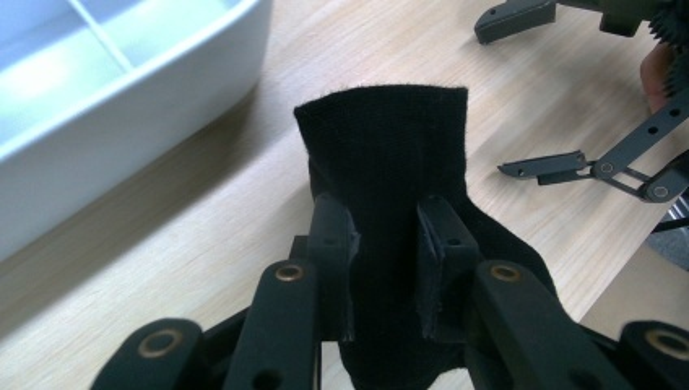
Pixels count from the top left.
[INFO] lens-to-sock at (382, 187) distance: 4 in
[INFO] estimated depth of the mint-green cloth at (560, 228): mint-green cloth not found
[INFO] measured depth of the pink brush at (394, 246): no pink brush in view
